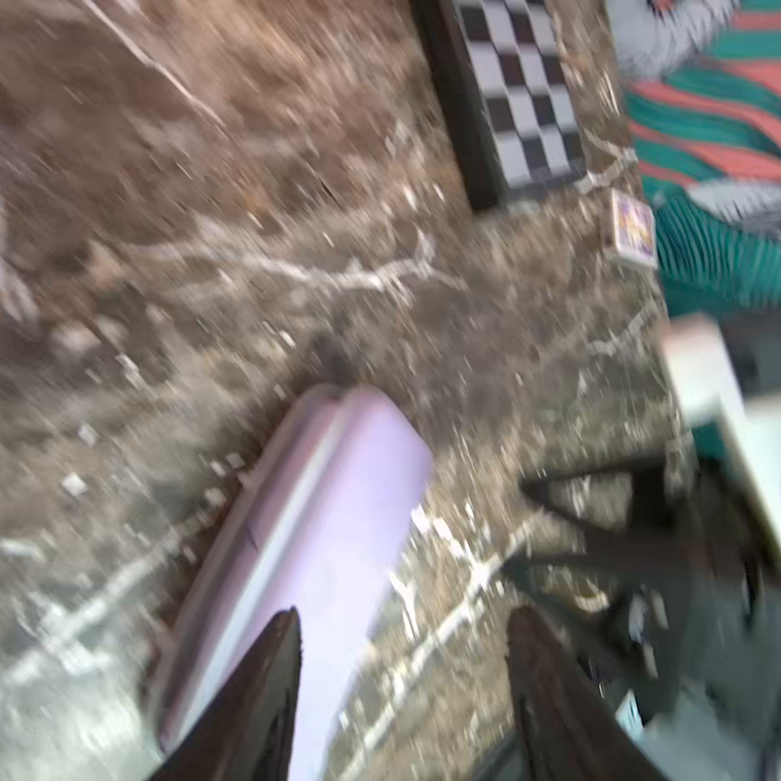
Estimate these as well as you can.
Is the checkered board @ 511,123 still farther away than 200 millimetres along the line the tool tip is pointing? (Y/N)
Y.

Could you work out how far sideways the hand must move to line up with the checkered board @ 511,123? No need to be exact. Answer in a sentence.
Measured sideways from the fingers, the position of the checkered board @ 511,123 is 92 millimetres right.

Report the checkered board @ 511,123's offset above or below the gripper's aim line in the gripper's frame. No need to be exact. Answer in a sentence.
In the wrist view, the vertical jog that puts the tool tip in line with the checkered board @ 511,123 is 101 millimetres up.

